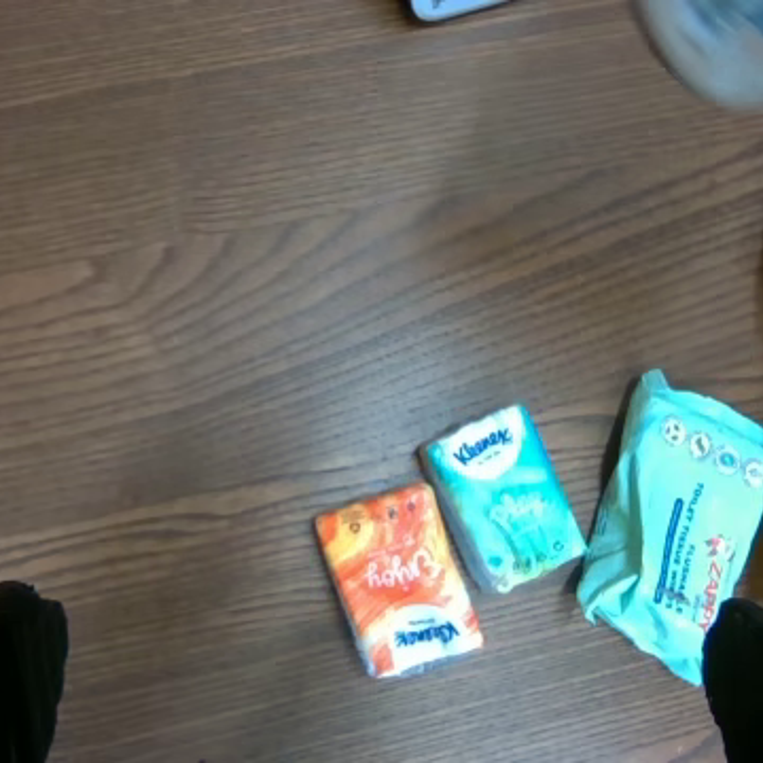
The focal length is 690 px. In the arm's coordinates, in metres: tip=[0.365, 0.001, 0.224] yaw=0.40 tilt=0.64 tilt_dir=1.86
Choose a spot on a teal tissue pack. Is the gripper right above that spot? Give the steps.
Teal tissue pack: pixel (488, 465)
Going straight down, the gripper lands at: (338, 545)
Gap right in the picture ≈ 0.065 m
Gap up in the picture ≈ 0.035 m
Picture right, in the arm's axes = (cos(yaw), sin(yaw)) = (cos(0.40), sin(0.40)) = (0.921, 0.389)
Picture up, in the arm's axes = (-sin(yaw), cos(yaw)) = (-0.389, 0.921)
Move = gap right · picture right + gap up · picture up = 0.065 · (0.921, 0.389) + 0.035 · (-0.389, 0.921) = (0.046, 0.058) m
Target = tip + move = (0.365, 0.001) + (0.046, 0.058) = (0.411, 0.059) m
Length of the move = √(0.046² + 0.058²) = 0.074 m
Lined up (within 0.02 m)? 0.074 ≥ 0.02, so no
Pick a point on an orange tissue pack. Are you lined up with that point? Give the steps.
Orange tissue pack: pixel (384, 537)
Going straight down, the gripper lands at: (338, 545)
Gap right in the picture ≈ 0.019 m
Gap up in the picture ≈ 0.004 m
Picture right, in the arm's axes = (cos(yaw), sin(yaw)) = (cos(0.40), sin(0.40)) = (0.921, 0.389)
Picture up, in the arm's axes = (-sin(yaw), cos(yaw)) = (-0.389, 0.921)
Move = gap right · picture right + gap up · picture up = 0.019 · (0.921, 0.389) + 0.004 · (-0.389, 0.921) = (0.016, 0.011) m
Target = tip + move = (0.365, 0.001) + (0.016, 0.011) = (0.381, 0.012) m
Length of the move = √(0.016² + 0.011²) = 0.019 m
Lined up (within 0.02 m)? 0.019 < 0.02, so yes
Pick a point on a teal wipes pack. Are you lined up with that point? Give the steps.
Teal wipes pack: pixel (681, 507)
Going straight down, the gripper lands at: (338, 545)
Gap right in the picture ≈ 0.155 m
Gap up in the picture ≈ 0.018 m
Picture right, in the arm's axes = (cos(yaw), sin(yaw)) = (cos(0.40), sin(0.40)) = (0.921, 0.389)
Picture up, in the arm's axes = (-sin(yaw), cos(yaw)) = (-0.389, 0.921)
Move = gap right · picture right + gap up · picture up = 0.155 · (0.921, 0.389) + 0.018 · (-0.389, 0.921) = (0.136, 0.077) m
Target = tip + move = (0.365, 0.001) + (0.136, 0.077) = (0.501, 0.078) m
Length of the move = √(0.136² + 0.077²) = 0.156 m
Lined up (within 0.02 m)? 0.156 ≥ 0.02, so no
